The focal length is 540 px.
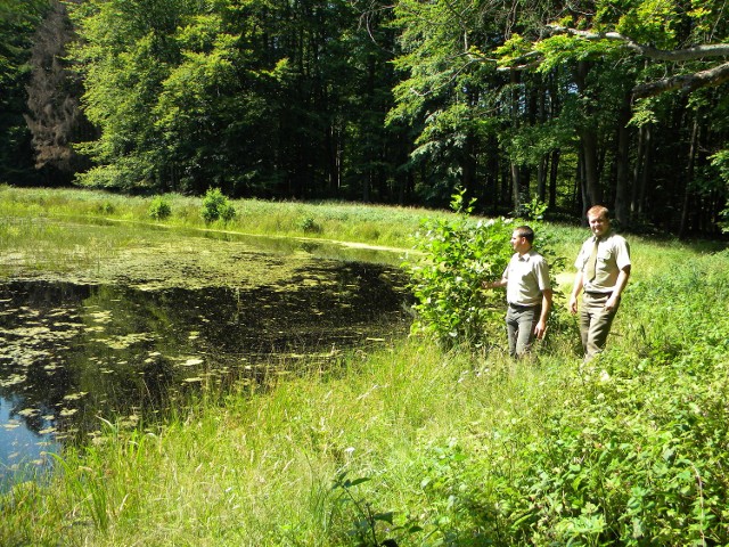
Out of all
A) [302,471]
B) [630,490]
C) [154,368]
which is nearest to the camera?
[630,490]

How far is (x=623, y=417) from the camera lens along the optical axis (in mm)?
3029

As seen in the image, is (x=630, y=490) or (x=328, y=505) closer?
(x=630, y=490)

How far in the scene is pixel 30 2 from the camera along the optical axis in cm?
252

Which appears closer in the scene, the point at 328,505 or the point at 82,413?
the point at 328,505

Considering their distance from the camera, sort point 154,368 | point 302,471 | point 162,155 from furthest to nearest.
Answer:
point 162,155 > point 154,368 > point 302,471

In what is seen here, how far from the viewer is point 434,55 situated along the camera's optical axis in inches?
890

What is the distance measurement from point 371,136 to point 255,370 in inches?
1342

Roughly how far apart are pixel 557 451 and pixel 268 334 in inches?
227

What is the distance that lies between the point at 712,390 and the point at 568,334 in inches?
138

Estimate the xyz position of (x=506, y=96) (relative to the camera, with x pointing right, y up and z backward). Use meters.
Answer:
(6.36, 7.94, -24.08)

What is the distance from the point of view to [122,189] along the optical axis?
37688mm

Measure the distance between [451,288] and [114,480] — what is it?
409 cm

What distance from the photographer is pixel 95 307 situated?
8875mm

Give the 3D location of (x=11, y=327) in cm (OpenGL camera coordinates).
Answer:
(-495, -76, -754)

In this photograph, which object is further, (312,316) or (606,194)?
(606,194)

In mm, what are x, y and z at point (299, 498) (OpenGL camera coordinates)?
(-362, -1245, -2973)

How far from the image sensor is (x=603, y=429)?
8.67 feet

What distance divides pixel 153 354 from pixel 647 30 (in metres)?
10.2

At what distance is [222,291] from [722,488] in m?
9.64

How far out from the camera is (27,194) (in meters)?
28.8

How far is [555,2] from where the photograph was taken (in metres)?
10.6

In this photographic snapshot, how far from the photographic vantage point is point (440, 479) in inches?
103
